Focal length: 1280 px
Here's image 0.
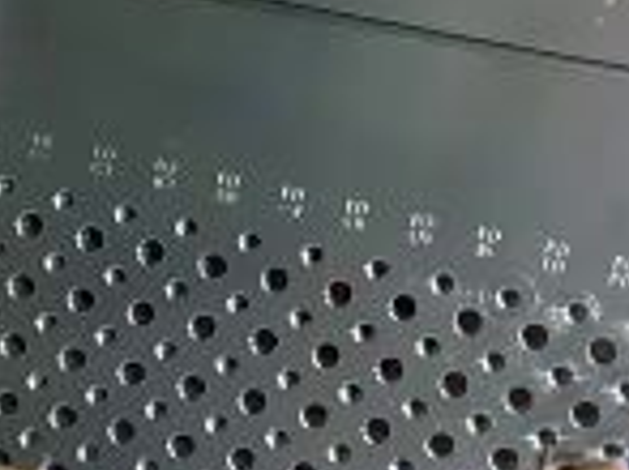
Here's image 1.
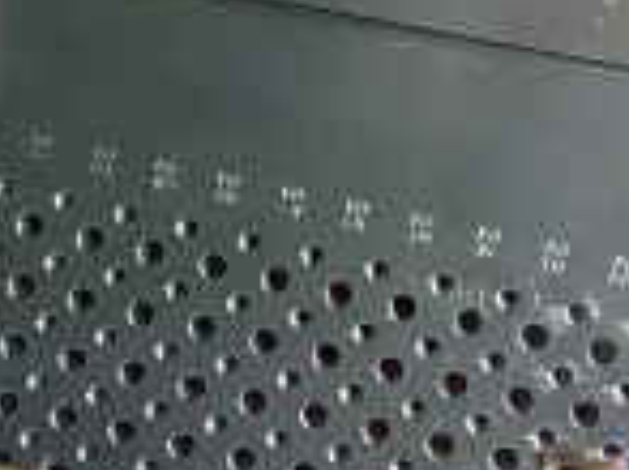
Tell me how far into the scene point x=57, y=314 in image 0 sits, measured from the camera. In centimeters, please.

40.5 cm

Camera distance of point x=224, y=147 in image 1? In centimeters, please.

38.8 cm

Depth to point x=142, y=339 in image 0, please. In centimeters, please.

40.2 cm

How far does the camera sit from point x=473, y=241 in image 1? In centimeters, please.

38.2 cm

